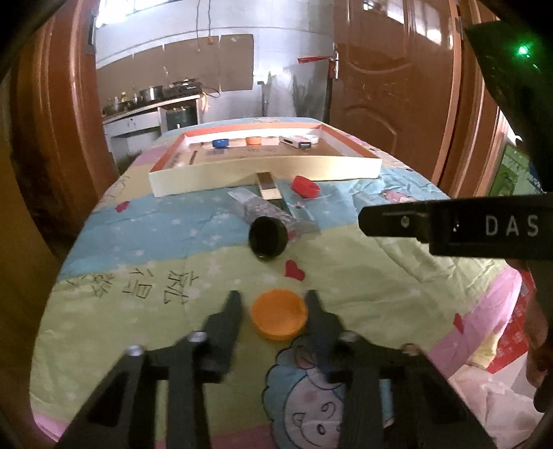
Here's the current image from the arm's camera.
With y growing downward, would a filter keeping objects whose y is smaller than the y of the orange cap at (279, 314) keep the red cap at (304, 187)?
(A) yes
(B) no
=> A
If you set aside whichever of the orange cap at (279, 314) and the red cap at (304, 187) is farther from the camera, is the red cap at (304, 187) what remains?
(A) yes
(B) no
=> B
